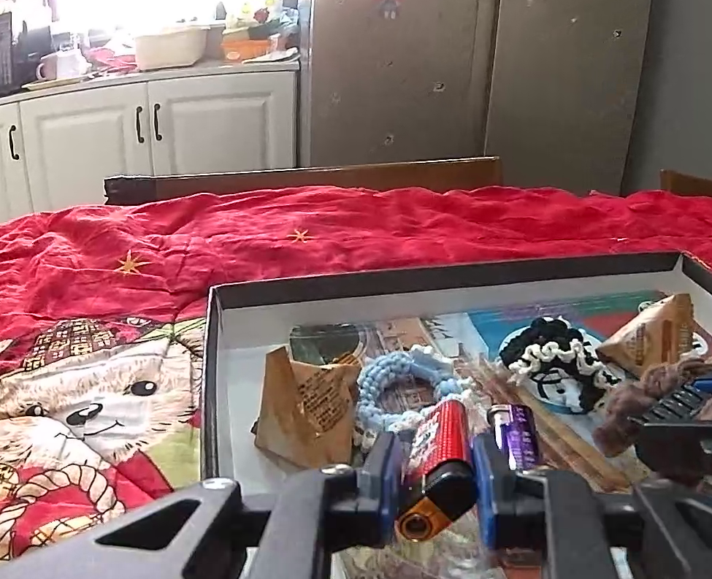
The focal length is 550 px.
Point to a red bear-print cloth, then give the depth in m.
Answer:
(77, 304), 0.341 m

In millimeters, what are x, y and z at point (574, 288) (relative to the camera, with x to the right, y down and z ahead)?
(141, -1, 332)

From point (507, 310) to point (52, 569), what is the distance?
29.5 centimetres

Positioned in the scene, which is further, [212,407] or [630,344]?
[630,344]

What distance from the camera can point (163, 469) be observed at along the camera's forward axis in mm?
222

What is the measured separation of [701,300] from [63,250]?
0.48m

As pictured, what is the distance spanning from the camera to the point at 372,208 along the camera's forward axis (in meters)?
0.47

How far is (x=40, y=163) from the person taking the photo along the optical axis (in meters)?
1.51

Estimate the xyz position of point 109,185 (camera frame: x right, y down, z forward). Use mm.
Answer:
(-277, -117, 556)

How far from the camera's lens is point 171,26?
1.49 m

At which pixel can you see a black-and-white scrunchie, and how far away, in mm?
(551, 355), 230 mm

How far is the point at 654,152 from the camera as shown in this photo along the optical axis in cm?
136.6

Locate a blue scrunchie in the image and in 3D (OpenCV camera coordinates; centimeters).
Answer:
(402, 388), at (2.1, 4.6, 25.1)

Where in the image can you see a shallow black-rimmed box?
(442, 272)

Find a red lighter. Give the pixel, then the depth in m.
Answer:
[438, 464], 0.124 m

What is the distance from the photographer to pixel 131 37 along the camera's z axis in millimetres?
1488

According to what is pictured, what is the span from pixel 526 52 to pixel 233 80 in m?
0.84

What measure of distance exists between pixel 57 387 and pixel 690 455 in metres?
0.30

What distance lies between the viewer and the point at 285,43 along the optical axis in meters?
1.62

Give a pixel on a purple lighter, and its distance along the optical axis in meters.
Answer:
(518, 439), 0.214 meters

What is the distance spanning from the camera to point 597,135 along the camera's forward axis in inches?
53.94

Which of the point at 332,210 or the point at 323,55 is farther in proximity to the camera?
the point at 323,55

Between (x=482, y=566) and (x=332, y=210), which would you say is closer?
(x=482, y=566)
